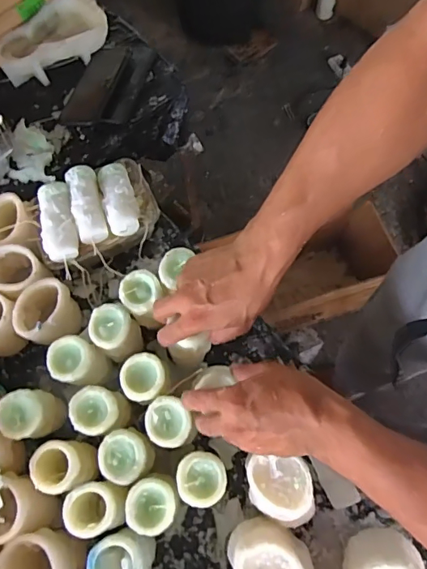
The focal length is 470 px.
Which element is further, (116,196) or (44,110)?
(44,110)

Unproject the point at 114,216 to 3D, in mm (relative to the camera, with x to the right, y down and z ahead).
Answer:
(-126, -88, 585)

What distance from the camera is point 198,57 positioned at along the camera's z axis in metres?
1.635

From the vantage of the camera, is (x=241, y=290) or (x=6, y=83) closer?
(x=241, y=290)

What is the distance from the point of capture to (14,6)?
27.23 inches

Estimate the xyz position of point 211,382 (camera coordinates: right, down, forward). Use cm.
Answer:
(-0.4, 10.4, 51.8)

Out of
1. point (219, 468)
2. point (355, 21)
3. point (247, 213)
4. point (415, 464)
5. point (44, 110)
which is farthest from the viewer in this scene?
point (355, 21)

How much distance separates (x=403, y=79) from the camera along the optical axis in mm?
373

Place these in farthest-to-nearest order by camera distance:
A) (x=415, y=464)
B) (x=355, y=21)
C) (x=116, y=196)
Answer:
(x=355, y=21)
(x=116, y=196)
(x=415, y=464)

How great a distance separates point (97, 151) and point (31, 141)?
0.102 metres

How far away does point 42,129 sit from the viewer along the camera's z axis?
0.696 metres

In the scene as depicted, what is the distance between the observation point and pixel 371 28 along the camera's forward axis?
1602mm

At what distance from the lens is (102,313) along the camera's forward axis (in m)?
0.543

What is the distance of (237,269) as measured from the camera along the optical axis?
461 millimetres

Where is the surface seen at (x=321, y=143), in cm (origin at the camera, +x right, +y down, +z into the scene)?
(9.1, -12.2, 40.7)

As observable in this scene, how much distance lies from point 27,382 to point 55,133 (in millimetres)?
368

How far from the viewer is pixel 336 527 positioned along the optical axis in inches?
21.90

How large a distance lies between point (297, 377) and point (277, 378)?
19 millimetres

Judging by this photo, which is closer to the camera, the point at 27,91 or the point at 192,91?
the point at 27,91

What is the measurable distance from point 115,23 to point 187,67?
95.0cm

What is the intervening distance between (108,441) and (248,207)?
1.013 m

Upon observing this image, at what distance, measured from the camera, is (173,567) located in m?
0.556

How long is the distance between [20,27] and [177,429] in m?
0.655
